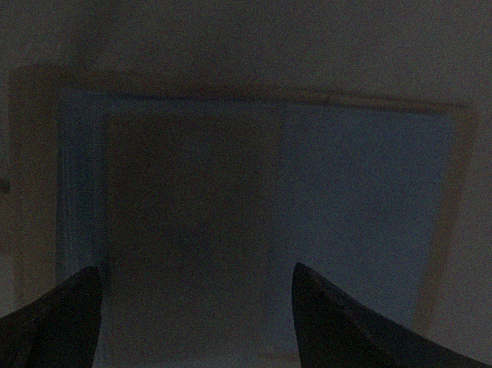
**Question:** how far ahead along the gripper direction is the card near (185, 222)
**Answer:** 0.016 m.

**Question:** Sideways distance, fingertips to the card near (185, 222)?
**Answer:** Left 0.004 m.

